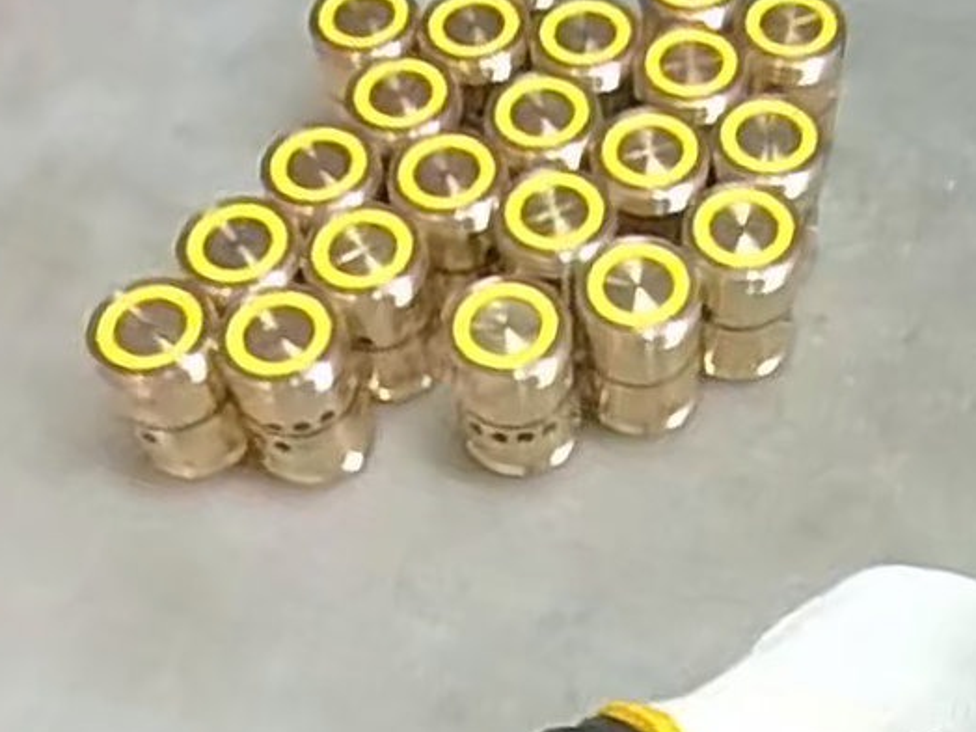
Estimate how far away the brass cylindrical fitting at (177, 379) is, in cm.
44.5
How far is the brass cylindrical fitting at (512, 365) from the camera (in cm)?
44.6
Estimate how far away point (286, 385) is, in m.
0.428
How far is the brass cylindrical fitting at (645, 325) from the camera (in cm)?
45.3
